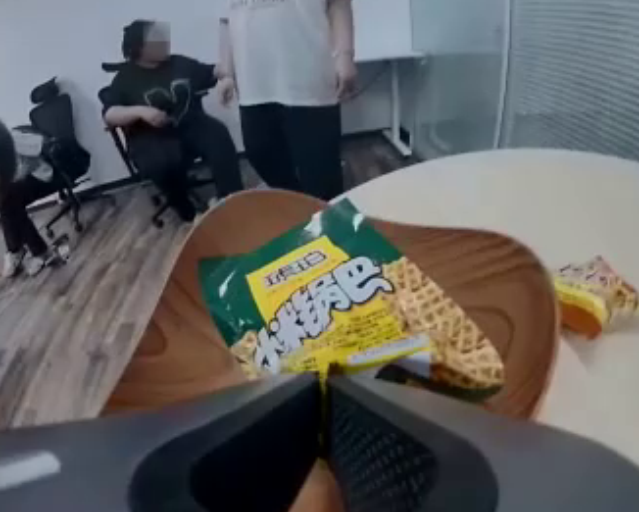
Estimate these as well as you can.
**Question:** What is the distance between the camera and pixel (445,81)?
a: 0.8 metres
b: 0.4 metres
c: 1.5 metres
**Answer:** c

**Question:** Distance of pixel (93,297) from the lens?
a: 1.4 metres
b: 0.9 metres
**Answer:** a

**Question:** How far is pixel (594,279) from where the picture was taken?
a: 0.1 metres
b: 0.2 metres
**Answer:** b

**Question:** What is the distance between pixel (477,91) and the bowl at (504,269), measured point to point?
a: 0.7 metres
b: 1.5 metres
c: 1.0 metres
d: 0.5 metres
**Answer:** b

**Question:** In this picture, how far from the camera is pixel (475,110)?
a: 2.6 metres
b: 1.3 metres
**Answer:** b

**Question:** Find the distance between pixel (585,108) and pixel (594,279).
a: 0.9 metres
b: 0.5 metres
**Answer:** a

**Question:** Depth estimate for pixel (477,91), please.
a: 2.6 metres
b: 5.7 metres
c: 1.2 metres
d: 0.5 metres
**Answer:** c

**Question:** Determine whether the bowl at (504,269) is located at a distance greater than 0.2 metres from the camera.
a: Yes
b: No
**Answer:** b

